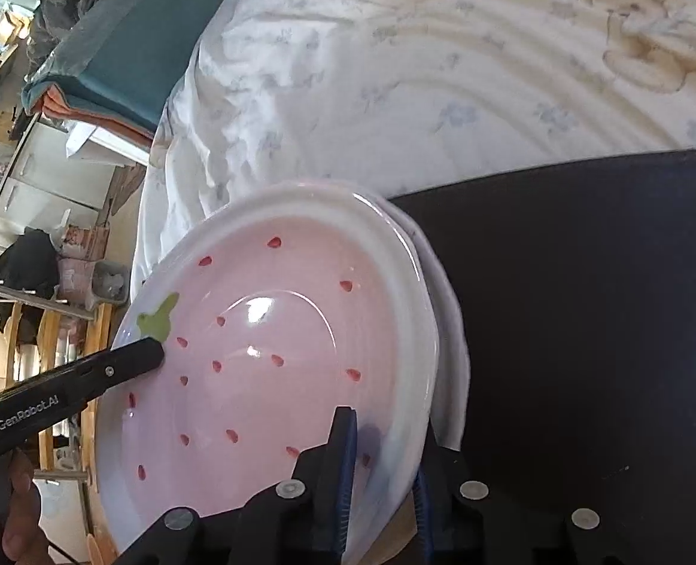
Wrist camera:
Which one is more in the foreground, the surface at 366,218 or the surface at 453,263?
surface at 366,218
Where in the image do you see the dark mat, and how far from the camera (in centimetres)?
635,348, 11.2 cm
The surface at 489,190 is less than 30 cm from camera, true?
Yes
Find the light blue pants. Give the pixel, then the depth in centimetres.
Not visible
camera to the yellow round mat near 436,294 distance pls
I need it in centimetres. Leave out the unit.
Yellow round mat not visible
